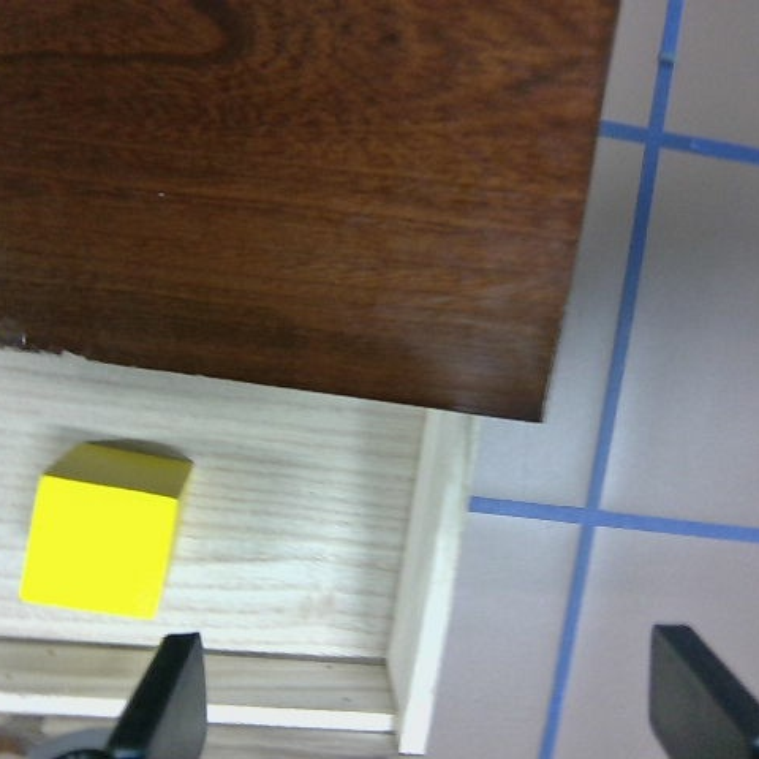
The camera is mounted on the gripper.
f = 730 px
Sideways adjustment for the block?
Left: 107 mm.

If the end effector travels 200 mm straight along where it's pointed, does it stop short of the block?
No.

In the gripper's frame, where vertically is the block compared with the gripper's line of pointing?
Up: 2 mm.

